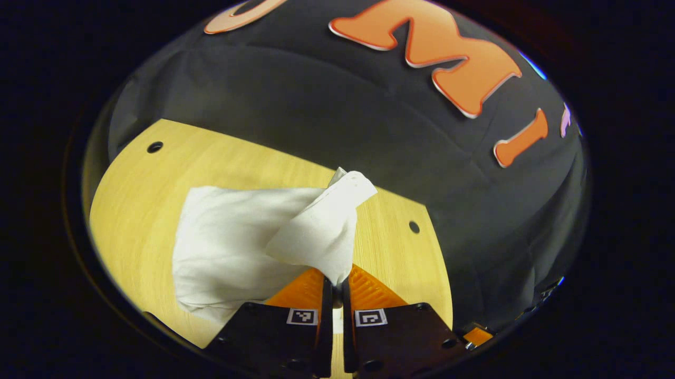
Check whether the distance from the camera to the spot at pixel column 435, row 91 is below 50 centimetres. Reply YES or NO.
YES.

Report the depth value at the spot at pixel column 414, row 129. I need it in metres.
Maybe 0.319 metres.

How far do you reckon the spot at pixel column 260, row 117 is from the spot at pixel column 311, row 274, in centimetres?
Around 37.6 centimetres.

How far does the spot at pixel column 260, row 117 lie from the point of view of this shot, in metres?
It's roughly 0.325 metres from the lens.

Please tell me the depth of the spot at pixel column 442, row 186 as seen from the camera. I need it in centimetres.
About 48.6 centimetres.

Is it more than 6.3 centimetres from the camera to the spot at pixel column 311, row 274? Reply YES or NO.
YES.

